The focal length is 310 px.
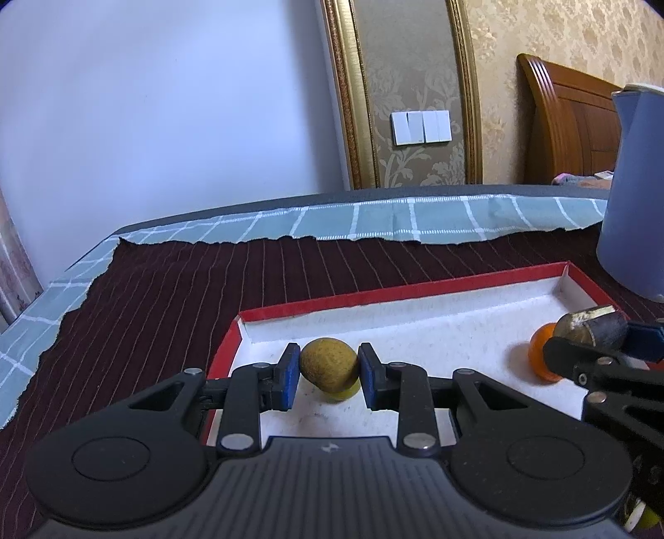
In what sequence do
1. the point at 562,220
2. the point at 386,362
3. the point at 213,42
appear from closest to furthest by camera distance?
the point at 386,362
the point at 562,220
the point at 213,42

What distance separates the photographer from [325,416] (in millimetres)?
189

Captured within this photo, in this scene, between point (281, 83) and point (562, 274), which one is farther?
point (281, 83)

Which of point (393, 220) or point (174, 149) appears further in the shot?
point (174, 149)

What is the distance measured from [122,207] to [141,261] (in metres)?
0.52

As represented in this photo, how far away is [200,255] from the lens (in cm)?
43.4

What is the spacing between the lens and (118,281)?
405 mm

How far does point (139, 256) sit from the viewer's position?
1.549 ft

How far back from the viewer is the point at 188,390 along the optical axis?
8.1cm

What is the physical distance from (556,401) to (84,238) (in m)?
1.22

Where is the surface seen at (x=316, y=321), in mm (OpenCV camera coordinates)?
(-11, 36, 246)

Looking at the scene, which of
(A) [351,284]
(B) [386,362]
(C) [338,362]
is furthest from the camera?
(A) [351,284]

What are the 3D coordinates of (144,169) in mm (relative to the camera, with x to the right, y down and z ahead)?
(-553, -317, 766)

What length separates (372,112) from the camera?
2.295 feet

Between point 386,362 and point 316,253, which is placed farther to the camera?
point 316,253

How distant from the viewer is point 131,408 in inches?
2.68

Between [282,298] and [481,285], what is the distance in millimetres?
191

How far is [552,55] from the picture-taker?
67.7cm

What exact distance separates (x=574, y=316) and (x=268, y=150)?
832 millimetres

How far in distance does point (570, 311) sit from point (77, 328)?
57.1 centimetres

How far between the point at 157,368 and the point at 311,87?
77.0cm

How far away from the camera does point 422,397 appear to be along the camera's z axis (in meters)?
0.08

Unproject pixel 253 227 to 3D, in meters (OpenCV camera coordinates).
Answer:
(-0.126, -0.079, 0.499)
